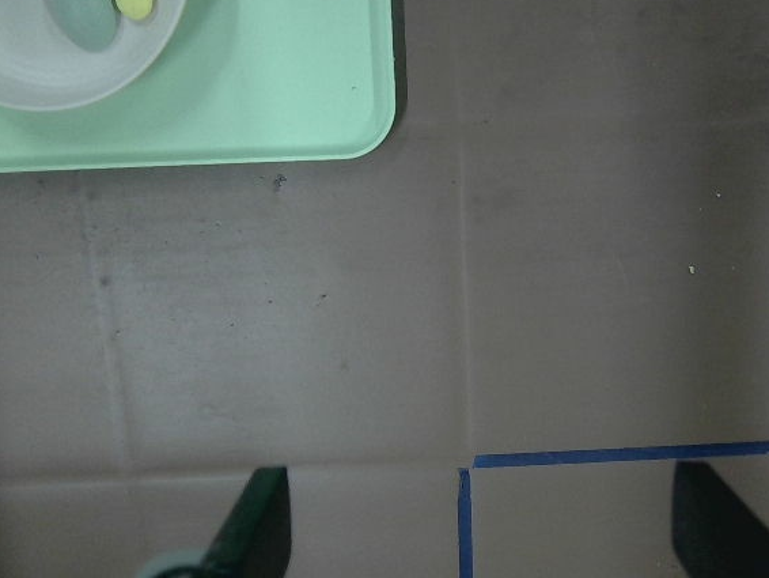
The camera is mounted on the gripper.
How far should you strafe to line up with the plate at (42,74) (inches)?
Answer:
10.3 inches to the left
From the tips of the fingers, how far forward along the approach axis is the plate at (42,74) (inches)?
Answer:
10.0 inches
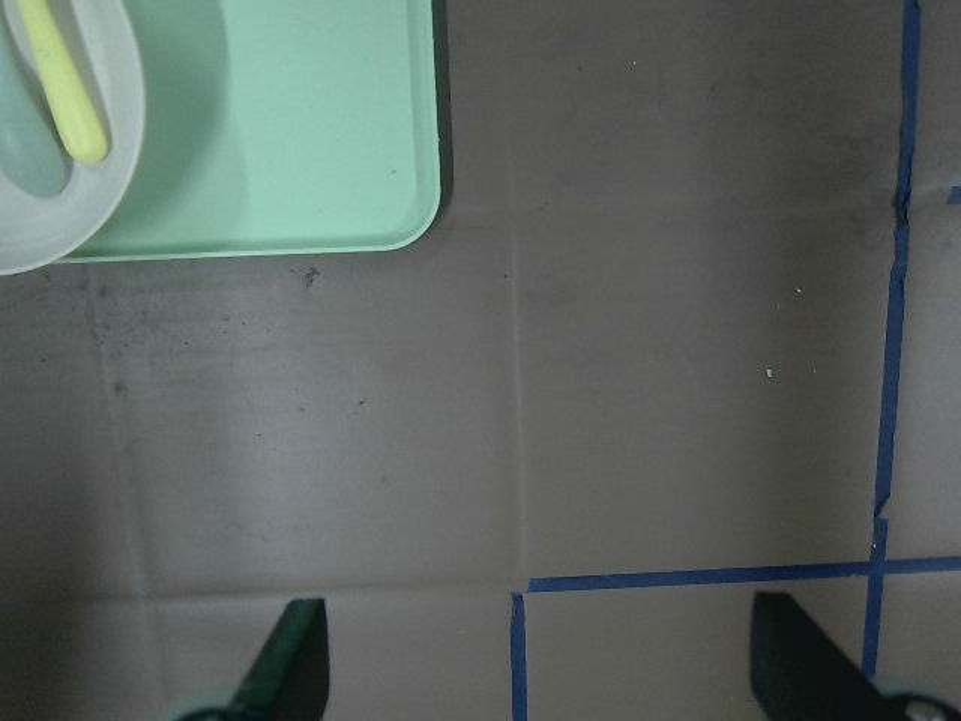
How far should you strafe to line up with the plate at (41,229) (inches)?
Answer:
10.7 inches to the left
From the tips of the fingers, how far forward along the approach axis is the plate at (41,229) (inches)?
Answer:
10.0 inches
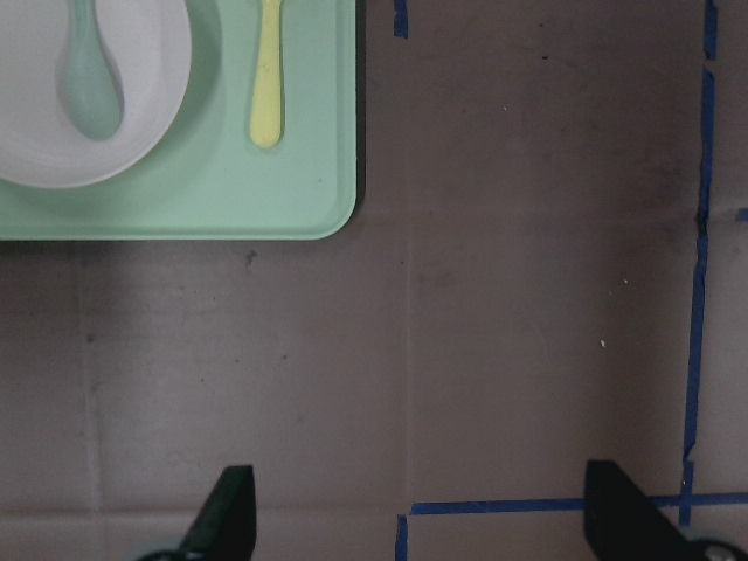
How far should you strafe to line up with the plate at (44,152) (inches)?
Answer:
10.2 inches to the left
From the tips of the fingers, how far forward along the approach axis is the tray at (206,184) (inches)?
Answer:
10.1 inches
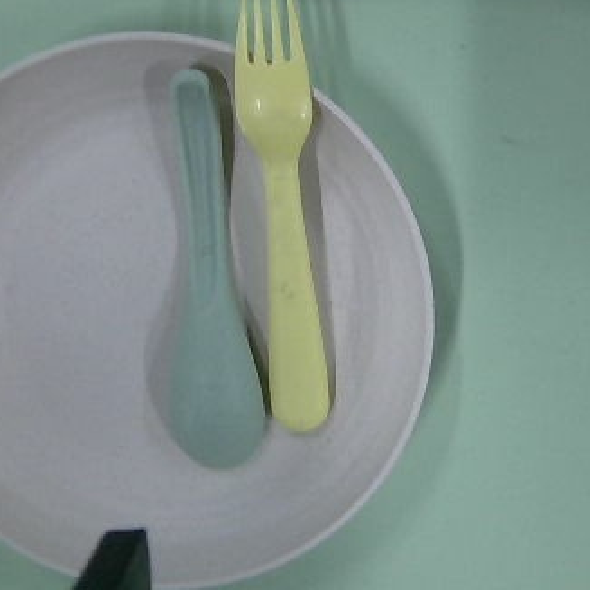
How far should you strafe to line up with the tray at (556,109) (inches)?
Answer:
2.7 inches to the right
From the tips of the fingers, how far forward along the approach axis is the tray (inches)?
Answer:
6.4 inches
